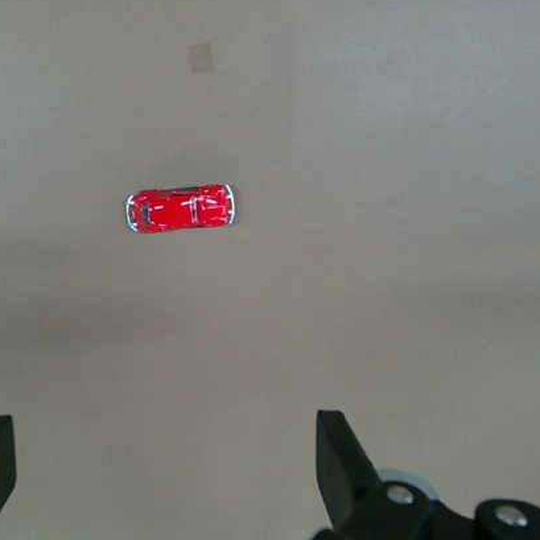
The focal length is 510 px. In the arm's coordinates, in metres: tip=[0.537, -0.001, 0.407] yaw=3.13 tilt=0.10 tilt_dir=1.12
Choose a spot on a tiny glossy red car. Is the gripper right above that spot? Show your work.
Tiny glossy red car: at (198, 206)
Spot straight below the gripper: (206, 221)
Gap right in the picture ≈ -0.007 m
Gap up in the picture ≈ 0.018 m
Picture right, in the arm's axes = (cos(yaw), sin(yaw)) = (cos(3.13), sin(3.13)) = (-1.000, 0.012)
Picture up, in the arm's axes = (-sin(yaw), cos(yaw)) = (-0.012, -1.000)
Move = gap right · picture right + gap up · picture up = -0.007 · (-1.000, 0.012) + 0.018 · (-0.012, -1.000) = (0.007, -0.018) m
New position = tip + move = (0.537, -0.001) + (0.007, -0.018) = (0.544, -0.019) m
Distance to move = √(0.007² + (-0.018)²) = 0.019 m
Lined up (within 0.02 m)? 0.019 < 0.02, so yes
